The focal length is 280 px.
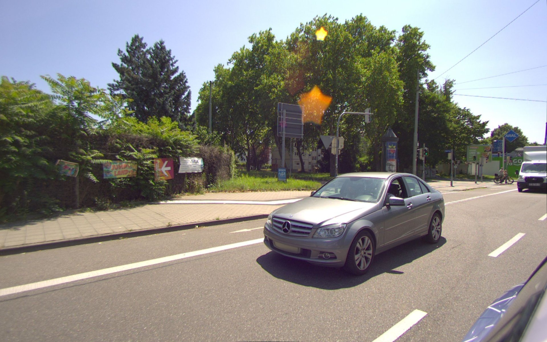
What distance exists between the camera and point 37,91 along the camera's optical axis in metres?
8.65

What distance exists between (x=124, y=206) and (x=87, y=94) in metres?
3.59

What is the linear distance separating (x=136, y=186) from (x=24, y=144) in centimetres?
355

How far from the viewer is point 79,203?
8.47 meters

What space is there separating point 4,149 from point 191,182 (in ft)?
23.4

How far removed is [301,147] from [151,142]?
212 feet

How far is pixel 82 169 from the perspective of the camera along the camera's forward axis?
336 inches

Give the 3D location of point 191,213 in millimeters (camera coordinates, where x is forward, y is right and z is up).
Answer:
(8603, -2392, -1328)

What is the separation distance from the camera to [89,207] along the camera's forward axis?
866 centimetres

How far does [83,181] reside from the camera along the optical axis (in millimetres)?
8641

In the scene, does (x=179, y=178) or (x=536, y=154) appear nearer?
(x=179, y=178)

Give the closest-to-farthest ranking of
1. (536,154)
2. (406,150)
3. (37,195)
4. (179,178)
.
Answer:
(37,195)
(179,178)
(536,154)
(406,150)

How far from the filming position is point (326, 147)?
610 inches

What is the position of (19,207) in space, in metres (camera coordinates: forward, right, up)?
(7.38, -6.54, -0.99)

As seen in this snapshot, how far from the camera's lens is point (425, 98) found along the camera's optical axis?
47.8 m

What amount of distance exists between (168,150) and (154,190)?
1.70m

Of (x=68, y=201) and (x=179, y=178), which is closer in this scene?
(x=68, y=201)

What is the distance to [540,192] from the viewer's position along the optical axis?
18460 millimetres

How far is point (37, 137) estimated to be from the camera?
734cm

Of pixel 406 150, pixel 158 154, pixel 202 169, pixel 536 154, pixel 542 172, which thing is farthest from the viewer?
pixel 406 150

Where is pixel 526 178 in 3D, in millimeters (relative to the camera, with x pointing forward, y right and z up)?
(19780, 17952, -746)

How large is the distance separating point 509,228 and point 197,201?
9784mm

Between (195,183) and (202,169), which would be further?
(202,169)
